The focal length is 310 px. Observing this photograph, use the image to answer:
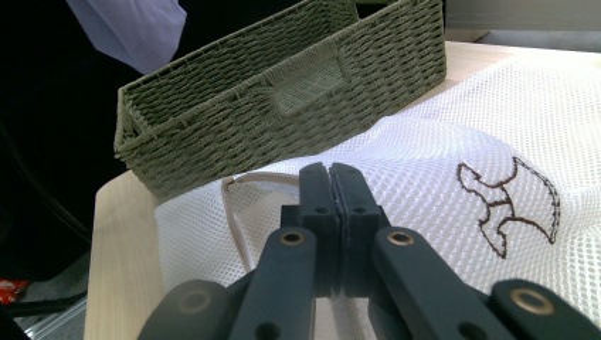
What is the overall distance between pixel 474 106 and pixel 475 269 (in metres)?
0.23

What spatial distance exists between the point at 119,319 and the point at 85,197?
0.93 metres

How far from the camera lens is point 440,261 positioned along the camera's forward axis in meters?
0.06

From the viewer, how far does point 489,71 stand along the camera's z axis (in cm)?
37.5

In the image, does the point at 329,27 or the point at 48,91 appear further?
the point at 48,91

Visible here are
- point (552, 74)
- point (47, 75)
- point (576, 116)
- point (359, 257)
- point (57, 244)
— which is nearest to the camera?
point (359, 257)

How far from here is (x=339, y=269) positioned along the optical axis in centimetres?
8.4

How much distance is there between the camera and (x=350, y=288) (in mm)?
83

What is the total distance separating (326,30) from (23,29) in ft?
2.56

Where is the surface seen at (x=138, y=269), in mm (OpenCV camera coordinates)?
(-170, 106, 322)

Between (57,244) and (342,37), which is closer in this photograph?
(342,37)

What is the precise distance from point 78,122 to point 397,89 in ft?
3.11

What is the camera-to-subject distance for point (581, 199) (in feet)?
0.72

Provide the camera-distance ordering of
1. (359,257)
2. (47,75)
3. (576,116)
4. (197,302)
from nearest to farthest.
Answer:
(197,302)
(359,257)
(576,116)
(47,75)

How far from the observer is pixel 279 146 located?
33.1cm

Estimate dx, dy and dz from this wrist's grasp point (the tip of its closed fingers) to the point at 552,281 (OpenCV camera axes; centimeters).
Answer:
(14.3, 6.1, 7.1)

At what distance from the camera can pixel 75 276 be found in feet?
4.42

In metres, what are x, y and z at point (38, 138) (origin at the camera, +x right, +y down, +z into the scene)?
(-0.754, -0.091, 0.883)

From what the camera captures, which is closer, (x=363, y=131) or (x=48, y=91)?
(x=363, y=131)

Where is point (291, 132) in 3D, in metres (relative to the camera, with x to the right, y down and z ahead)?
(-0.009, -0.040, 0.330)

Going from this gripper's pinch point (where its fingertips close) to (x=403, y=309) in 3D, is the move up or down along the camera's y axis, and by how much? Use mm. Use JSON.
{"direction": "down", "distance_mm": 20}

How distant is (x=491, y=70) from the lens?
0.38 m

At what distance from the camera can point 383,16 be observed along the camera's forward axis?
1.075ft

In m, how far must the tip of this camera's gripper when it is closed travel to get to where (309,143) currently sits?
0.23

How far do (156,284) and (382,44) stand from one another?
1.121 feet

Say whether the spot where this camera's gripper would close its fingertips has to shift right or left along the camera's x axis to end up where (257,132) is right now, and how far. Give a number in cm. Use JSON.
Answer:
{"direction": "left", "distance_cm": 5.2}

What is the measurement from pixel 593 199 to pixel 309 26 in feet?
1.57
